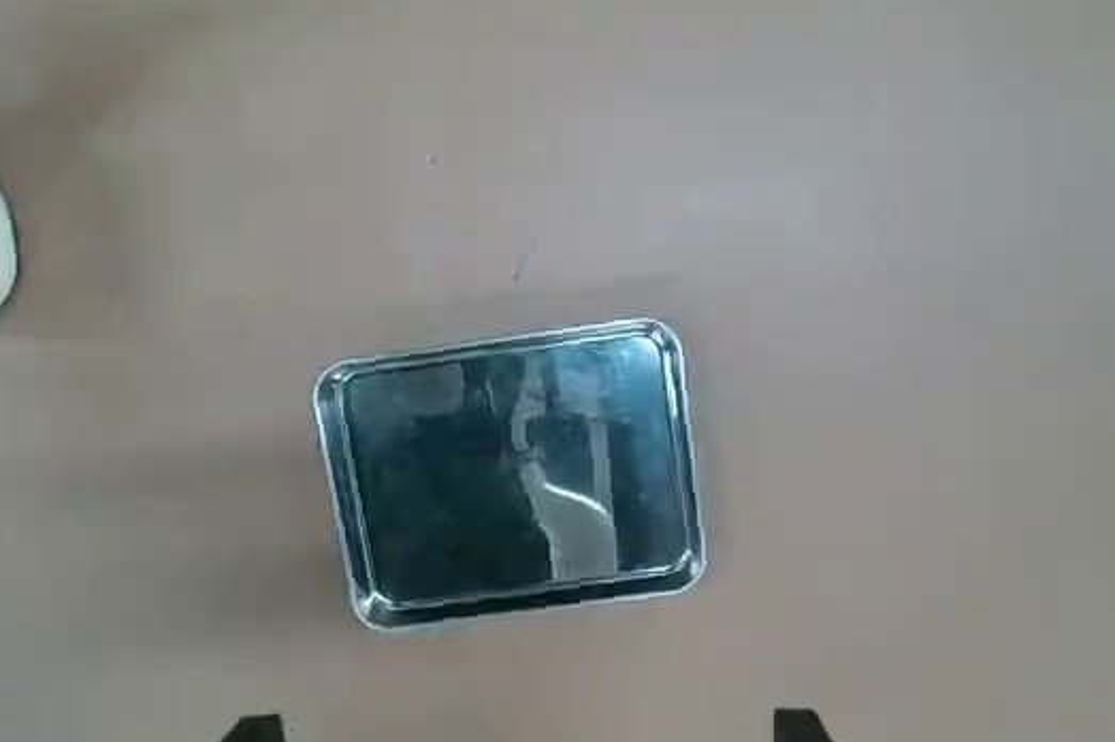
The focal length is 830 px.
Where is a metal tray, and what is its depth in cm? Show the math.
Position in the image: (512, 474)
Edge pixels: (333, 497), (693, 452)
Apparent size = √((693 − 333)² + (497 − 452)²) = 363 px
True size ≈ 26.7 cm
Distance from the camera = focal length × true size ÷ apparent size = 830 × 26.7 ÷ 363 = 61.0 cm
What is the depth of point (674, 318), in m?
0.600
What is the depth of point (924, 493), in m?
0.617
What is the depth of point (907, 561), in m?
0.625
